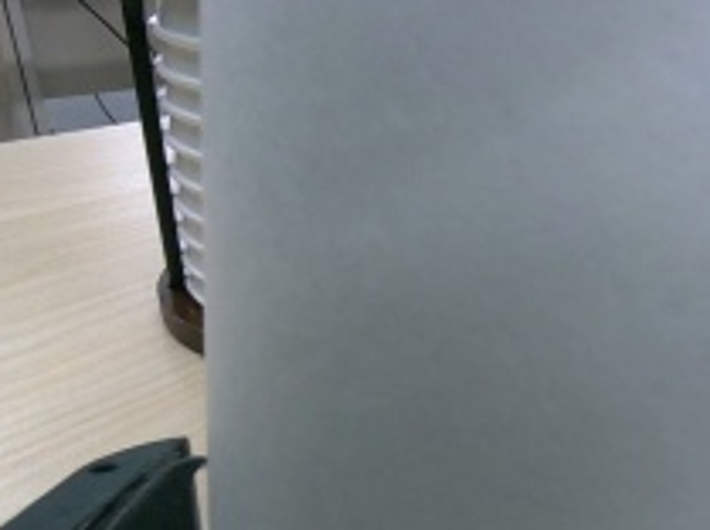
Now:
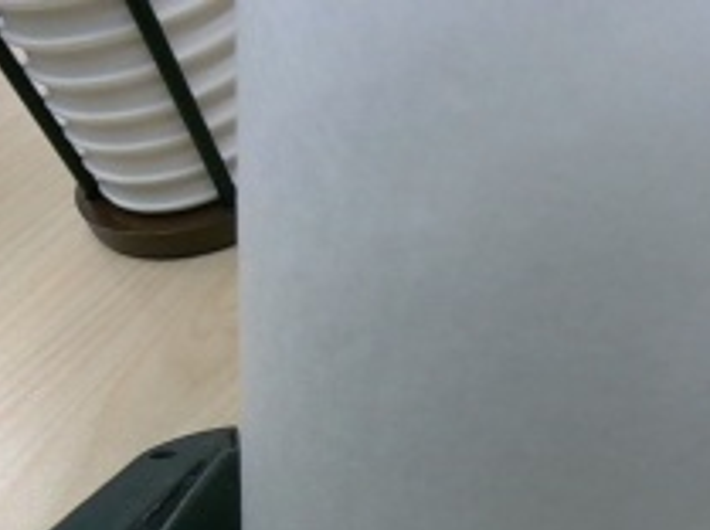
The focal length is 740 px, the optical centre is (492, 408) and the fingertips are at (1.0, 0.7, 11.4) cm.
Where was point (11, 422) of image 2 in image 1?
[27, 471]
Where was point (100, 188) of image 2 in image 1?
[186, 281]
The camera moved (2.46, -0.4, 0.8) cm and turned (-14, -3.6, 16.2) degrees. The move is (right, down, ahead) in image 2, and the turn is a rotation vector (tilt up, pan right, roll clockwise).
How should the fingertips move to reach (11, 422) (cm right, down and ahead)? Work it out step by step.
Same point in image 1: (27, 471)
Lens distortion: small
Without the rotation = (27, 471) rotated by (14, 3.6, -16.2) degrees = (103, 408)
Disparity in x = 103 - 11 = 92 px
Pixels from centre = 103 - 492 = -389 px
Depth = (focal length · move right - pixels from centre · move ahead) / disparity = (740 · 2.46 - (-389) · 0.8) / 92 = (1820.4 - (-311.2)) / 92 = 2131.6 / 92 = 23.2 cm
Right of the camera = (x - centre x) · depth / focal length = (11 - 492) · 23.2 / 740 = -15.1 cm
Down from the camera = (y - centre y) · depth / focal length = (422 - 408) · 23.2 / 740 = 0.4 cm
From the fingertips = (right, down, depth) - fingertips = (-15.1, 0.4, 23.2) - (1.0, 0.7, 11.4) = (-16.1, -0.3, 11.8) cm
Is that point where the fingertips would close? no
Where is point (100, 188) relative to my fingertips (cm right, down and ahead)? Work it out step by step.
Same point in image 1: (186, 281)
Lens distortion: small
Without the rotation = (186, 281) rotated by (14, 3.6, -16.2) degrees = (173, 182)
Disparity in x = 173 - 100 = 73 px
Pixels from centre = 173 - 492 = -319 px
Depth = (focal length · move right - pixels from centre · move ahead) / disparity = (740 · 2.46 - (-319) · 0.8) / 73 = (1820.4 - (-255.2)) / 73 = 2075.6 / 73 = 28.4 cm
Right of the camera ≈ -15.1 cm
Down from the camera ≈ -8.6 cm
From the fingertips = (right, down, depth) - fingertips = (-15.1, -8.6, 28.4) - (1.0, 0.7, 11.4) = (-16.1, -9.3, 17.0) cm
Is that point where the fingertips would close? no
